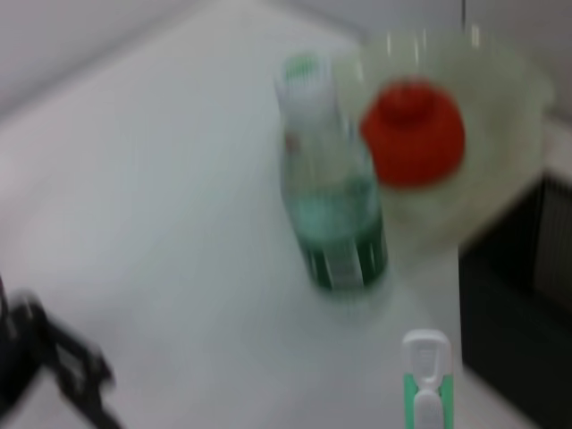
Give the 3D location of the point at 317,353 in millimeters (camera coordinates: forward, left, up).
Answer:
(387, -18, -98)

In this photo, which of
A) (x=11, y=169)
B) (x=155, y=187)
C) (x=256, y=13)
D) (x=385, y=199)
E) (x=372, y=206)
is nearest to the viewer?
(x=372, y=206)

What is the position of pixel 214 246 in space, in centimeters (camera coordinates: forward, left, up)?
(47.8, 6.9, -2.7)

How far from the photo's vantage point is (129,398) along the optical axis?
39.8cm

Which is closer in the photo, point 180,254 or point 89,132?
point 180,254

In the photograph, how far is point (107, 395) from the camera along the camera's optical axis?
1.323 ft

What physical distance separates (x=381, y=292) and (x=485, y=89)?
0.217m

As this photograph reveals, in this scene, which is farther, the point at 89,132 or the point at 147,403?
the point at 89,132

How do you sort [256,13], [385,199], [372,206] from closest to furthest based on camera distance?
[372,206], [385,199], [256,13]

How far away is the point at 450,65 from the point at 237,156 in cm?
22.2

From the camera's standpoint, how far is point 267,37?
68.4cm

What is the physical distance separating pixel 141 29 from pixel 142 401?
0.550 metres

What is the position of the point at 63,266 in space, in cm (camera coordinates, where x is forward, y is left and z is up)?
(50.4, 21.1, -4.7)

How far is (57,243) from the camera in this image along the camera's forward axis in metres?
0.527

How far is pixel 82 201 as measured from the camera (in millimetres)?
560

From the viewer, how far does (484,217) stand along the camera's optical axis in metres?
0.423

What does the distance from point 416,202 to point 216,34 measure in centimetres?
40.8

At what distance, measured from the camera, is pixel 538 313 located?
0.249m

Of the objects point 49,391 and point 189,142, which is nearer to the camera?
point 49,391

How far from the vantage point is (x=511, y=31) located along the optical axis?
0.474 m

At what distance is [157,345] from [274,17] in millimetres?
470

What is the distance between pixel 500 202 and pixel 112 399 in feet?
1.076

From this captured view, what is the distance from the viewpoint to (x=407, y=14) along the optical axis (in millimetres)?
558
